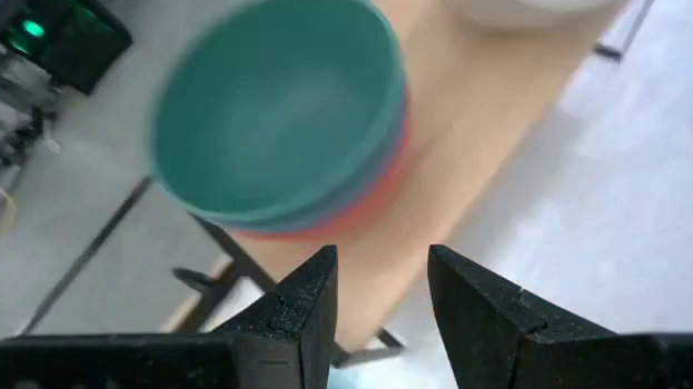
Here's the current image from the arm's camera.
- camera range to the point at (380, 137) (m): 0.16
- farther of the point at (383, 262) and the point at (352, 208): point at (383, 262)
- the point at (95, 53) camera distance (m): 1.99
